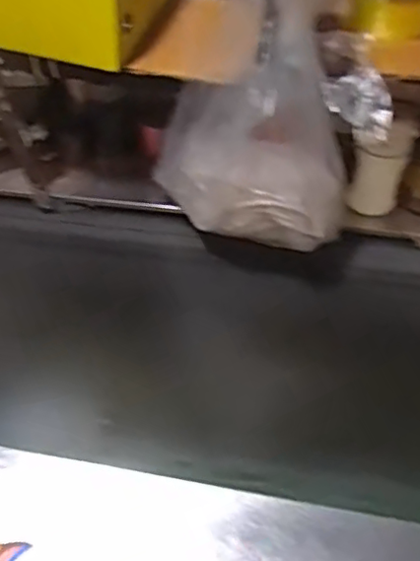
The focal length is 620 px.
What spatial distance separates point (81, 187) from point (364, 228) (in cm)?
47.4

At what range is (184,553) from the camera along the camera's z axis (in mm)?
613

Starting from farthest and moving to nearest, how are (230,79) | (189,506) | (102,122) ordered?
(102,122), (230,79), (189,506)

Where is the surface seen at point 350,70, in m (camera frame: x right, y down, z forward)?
(0.166, -0.251, 0.790)

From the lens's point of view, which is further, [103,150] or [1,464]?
[103,150]

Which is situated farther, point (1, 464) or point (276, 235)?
point (276, 235)

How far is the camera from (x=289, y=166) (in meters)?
0.816

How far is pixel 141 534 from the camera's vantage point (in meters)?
0.625

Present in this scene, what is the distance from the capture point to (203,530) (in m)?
0.617

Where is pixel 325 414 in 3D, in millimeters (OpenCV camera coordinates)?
(140, 165, 765)

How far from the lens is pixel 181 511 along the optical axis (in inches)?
24.72

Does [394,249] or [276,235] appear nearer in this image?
[276,235]

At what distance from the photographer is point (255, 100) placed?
0.728 meters

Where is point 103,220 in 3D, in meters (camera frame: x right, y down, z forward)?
(-0.175, -0.096, 1.010)

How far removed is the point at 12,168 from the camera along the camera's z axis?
1087 mm

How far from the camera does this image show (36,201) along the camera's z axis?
3.408 feet

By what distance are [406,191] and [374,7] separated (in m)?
0.295

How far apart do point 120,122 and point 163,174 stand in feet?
0.568

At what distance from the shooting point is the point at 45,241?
977 mm

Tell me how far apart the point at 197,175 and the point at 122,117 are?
0.878 feet

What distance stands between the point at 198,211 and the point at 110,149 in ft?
0.957

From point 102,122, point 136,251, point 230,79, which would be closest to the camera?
point 230,79

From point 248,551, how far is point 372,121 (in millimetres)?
513
